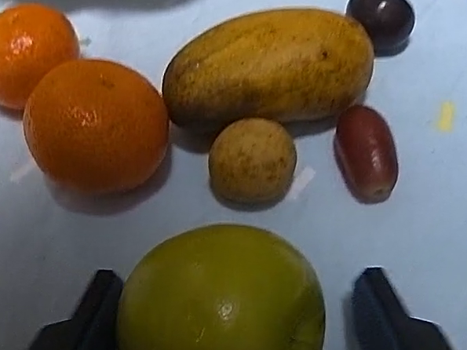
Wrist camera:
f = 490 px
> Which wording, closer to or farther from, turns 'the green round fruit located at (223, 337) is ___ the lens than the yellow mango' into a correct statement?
closer to
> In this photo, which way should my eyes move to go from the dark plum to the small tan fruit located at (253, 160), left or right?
left
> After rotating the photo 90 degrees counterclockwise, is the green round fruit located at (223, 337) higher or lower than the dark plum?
lower
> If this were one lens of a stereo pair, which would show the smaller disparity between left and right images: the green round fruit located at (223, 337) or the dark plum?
the dark plum
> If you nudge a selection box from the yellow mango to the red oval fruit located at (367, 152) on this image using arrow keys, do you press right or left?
right
